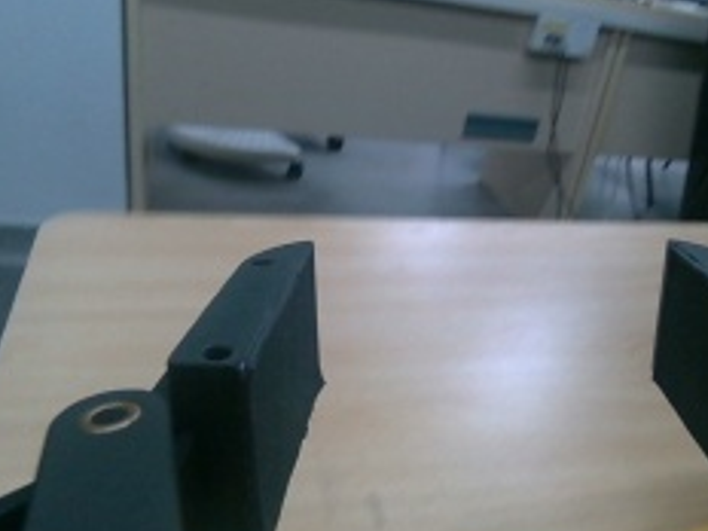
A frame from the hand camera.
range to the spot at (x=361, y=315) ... 0.43 m
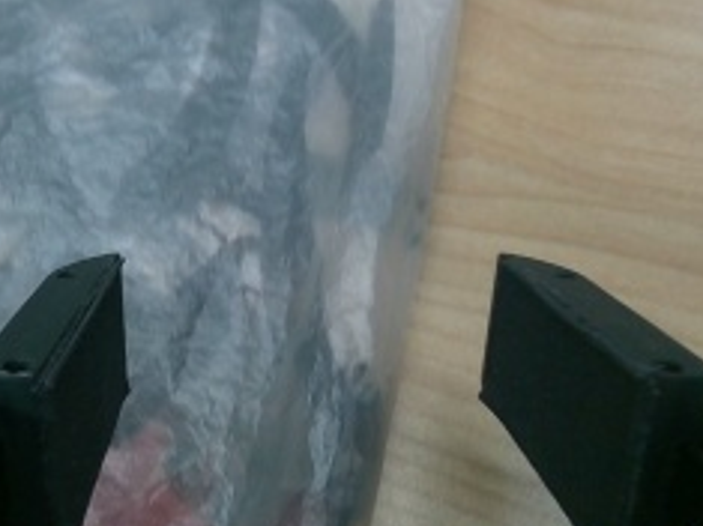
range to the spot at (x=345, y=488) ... 0.11 m
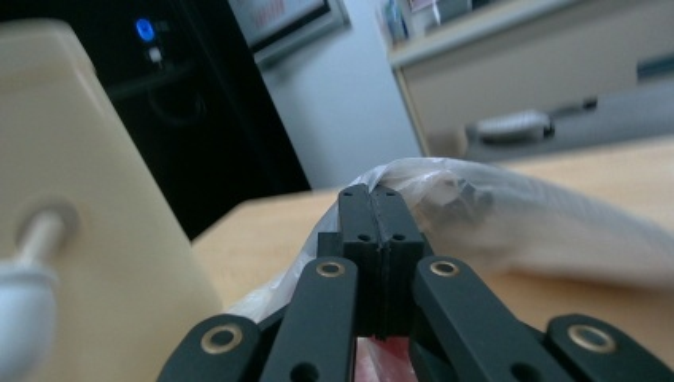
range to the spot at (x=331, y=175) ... 1.99 m
